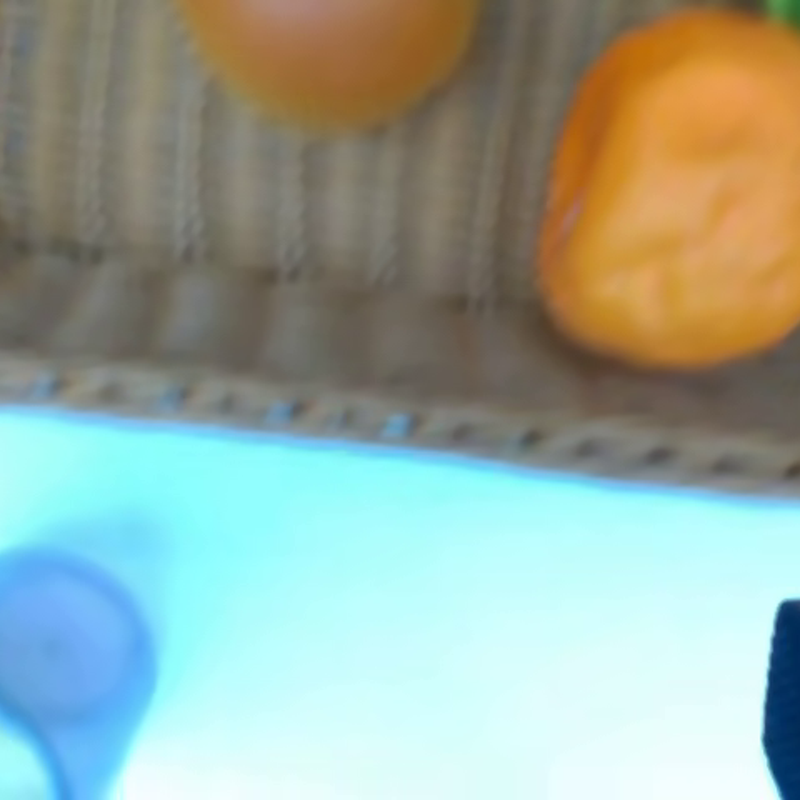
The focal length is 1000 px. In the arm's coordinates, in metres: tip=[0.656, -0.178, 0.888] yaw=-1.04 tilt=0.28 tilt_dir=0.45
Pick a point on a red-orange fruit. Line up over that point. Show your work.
Red-orange fruit: at (325, 50)
Spot straight below the gripper: (332, 455)
Offset right in the picture ≈ -0.003 m
Offset up in the picture ≈ 0.092 m
Picture right, in the arm's axes = (cos(yaw), sin(yaw)) = (cos(-1.04), sin(-1.04)) = (0.506, -0.862)
Picture up, in the arm's axes = (-sin(yaw), cos(yaw)) = (0.862, 0.506)
Move = offset right × picture right + offset up × picture up = -0.003 × (0.506, -0.862) + 0.092 × (0.862, 0.506) = (0.078, 0.049) m
Goal = tip + move = (0.656, -0.178) + (0.078, 0.049) = (0.734, -0.129) m
Distance to move = √(0.078² + 0.049²) = 0.092 m
Lined up already (within 0.02 m)? 0.092 ≥ 0.02, so no
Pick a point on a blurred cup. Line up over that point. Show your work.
Blurred cup: at (52, 652)
Spot straight below the gripper: (332, 455)
Offset right in the picture ≈ -0.077 m
Offset up in the picture ≈ -0.054 m
Picture right, in the arm's axes = (cos(yaw), sin(yaw)) = (cos(-1.04), sin(-1.04)) = (0.506, -0.862)
Picture up, in the arm's axes = (-sin(yaw), cos(yaw)) = (0.862, 0.506)
Move = offset right × picture right + offset up × picture up = -0.077 × (0.506, -0.862) + (-0.054) × (0.862, 0.506) = (-0.086, 0.039) m
Goal = tip + move = (0.656, -0.178) + (-0.086, 0.039) = (0.570, -0.139) m
Distance to move = √((-0.086)² + 0.039²) = 0.094 m
Lined up already (within 0.02 m)? 0.094 ≥ 0.02, so no
